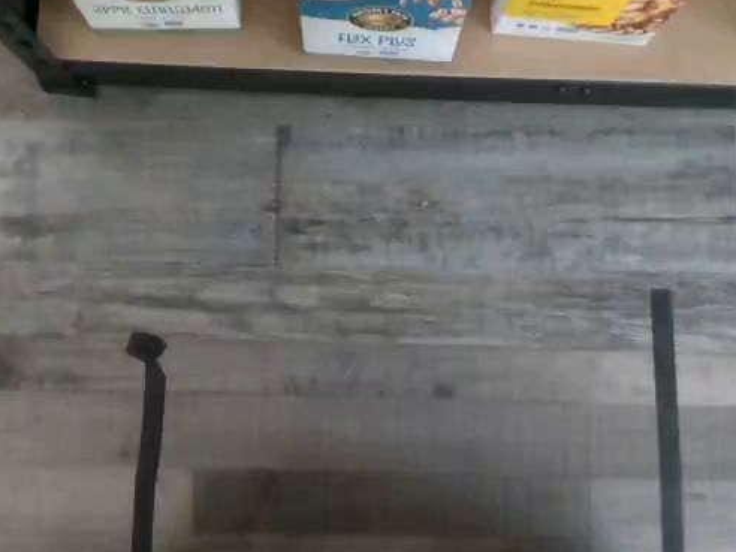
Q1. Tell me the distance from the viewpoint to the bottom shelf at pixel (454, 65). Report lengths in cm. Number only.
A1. 76.4

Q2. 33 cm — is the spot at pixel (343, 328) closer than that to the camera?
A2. nope

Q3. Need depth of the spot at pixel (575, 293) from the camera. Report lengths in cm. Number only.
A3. 82.3

